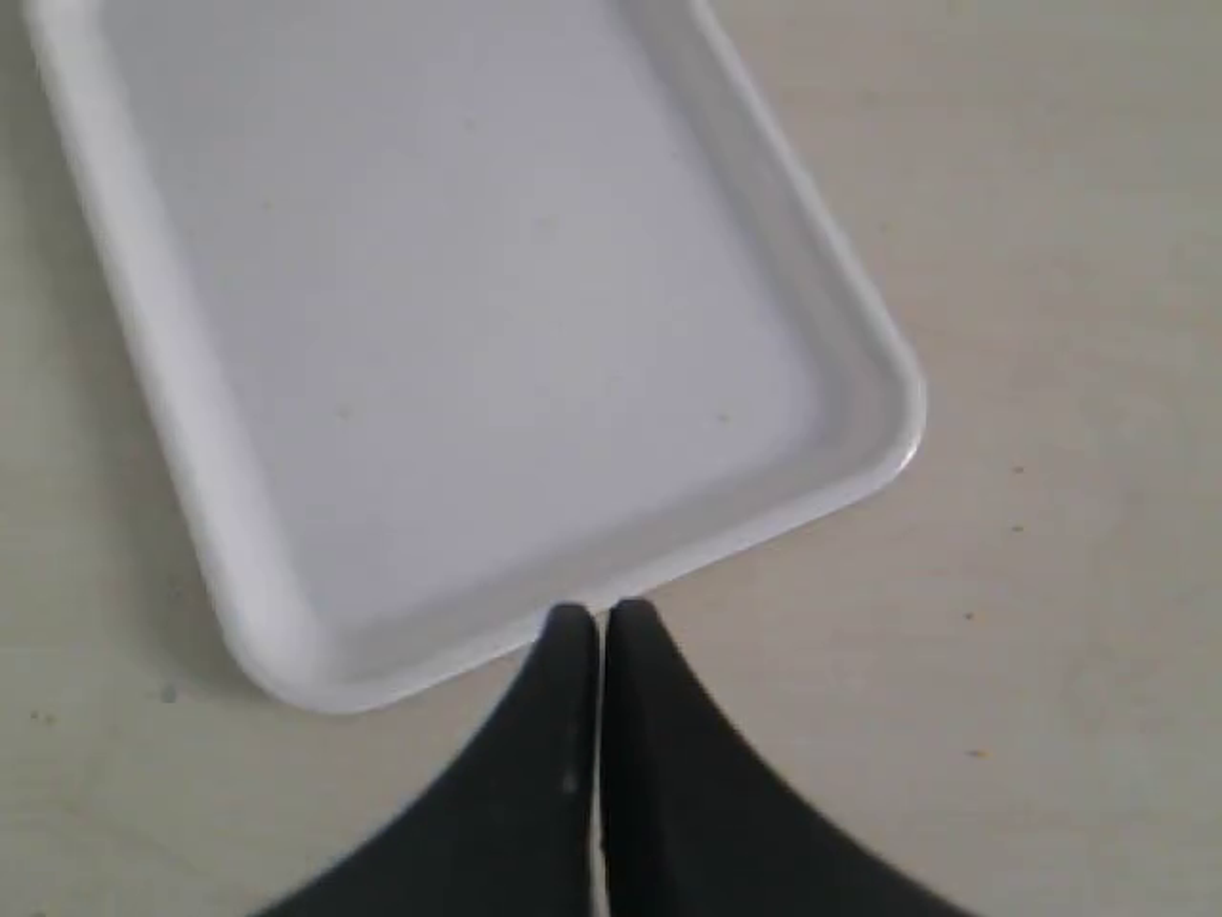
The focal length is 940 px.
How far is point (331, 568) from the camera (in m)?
0.25
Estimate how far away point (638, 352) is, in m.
0.27
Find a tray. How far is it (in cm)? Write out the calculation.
Location: (506, 325)
Endpoints: (140, 375), (793, 158)
Size in pixels = sqrt((793 - 140)^2 + (375 - 158)^2) = 688 px
Physical size ≈ 19.9 cm
Depth = focal length * physical size / size in pixels = 940 * 19.9 / 688 = 27.2 cm
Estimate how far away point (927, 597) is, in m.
0.26
